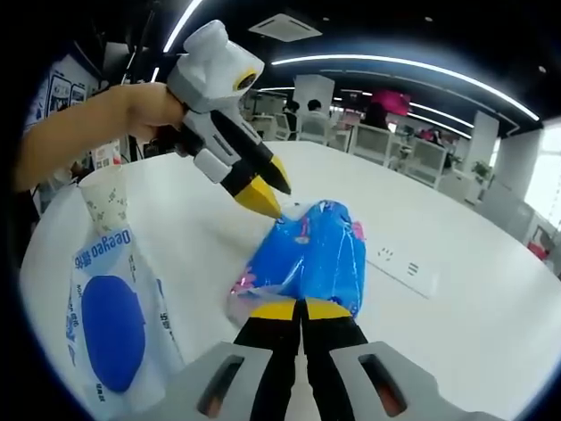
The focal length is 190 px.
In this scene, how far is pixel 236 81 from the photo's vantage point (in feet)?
0.42

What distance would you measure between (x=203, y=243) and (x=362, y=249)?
0.17 meters

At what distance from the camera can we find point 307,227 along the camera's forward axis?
0.16 meters

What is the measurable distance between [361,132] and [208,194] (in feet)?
6.91

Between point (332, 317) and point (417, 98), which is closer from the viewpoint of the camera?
point (332, 317)

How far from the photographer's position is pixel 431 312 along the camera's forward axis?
127mm

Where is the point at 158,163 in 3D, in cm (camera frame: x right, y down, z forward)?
(-34.4, -13.0, 43.6)

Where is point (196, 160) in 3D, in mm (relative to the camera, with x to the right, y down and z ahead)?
(-70, -41, 141)

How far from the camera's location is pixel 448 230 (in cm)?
28.3

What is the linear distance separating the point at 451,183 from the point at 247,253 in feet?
9.08

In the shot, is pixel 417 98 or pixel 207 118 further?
pixel 417 98

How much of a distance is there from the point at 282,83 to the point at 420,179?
3.82m

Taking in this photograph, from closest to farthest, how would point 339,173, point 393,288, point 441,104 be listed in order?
point 393,288
point 339,173
point 441,104

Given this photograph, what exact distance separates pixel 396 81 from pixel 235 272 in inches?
180.58

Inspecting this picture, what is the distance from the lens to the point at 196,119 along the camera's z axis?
0.438 feet

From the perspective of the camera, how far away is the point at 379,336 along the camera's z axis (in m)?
0.12

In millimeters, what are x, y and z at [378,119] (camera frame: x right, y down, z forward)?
(1078, -1038, 1749)

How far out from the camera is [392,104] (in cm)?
205.5

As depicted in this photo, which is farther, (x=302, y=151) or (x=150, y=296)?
(x=302, y=151)

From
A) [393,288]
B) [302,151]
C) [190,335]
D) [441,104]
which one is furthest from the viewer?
[441,104]

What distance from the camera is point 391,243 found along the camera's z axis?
23.3 cm

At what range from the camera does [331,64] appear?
3.21 m

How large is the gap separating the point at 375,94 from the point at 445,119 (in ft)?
7.54
